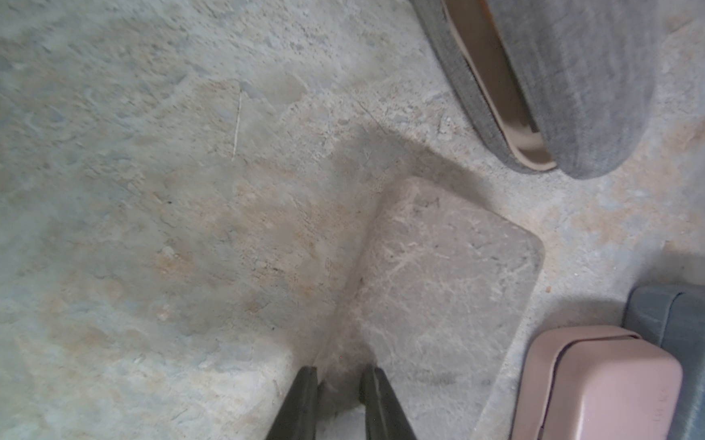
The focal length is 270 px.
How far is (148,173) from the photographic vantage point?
3.45 inches

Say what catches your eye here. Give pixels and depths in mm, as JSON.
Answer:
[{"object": "flat marbled case", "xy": [442, 265], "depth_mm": 94}, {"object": "grey fabric case", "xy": [576, 77], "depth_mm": 79}]

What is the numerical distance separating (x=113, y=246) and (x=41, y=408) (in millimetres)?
61

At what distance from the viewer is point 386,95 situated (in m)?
0.101

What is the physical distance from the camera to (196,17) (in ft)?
0.277

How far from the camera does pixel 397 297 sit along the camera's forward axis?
9.1 cm

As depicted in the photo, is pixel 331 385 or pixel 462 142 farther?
pixel 462 142

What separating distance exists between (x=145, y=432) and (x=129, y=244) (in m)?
0.069

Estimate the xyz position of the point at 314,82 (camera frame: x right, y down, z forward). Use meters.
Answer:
(-0.014, -0.045, 0.095)

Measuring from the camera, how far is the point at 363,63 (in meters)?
0.097

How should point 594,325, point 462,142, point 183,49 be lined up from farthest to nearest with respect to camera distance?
1. point 594,325
2. point 462,142
3. point 183,49

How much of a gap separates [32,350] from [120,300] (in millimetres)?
32

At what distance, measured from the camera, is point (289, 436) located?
62 millimetres

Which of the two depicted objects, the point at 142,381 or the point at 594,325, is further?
the point at 594,325

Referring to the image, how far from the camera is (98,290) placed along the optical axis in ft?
0.292

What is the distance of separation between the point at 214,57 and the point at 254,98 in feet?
0.053

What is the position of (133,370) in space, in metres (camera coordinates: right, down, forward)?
(-0.080, 0.052, 0.095)

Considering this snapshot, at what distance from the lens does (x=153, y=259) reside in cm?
9.2
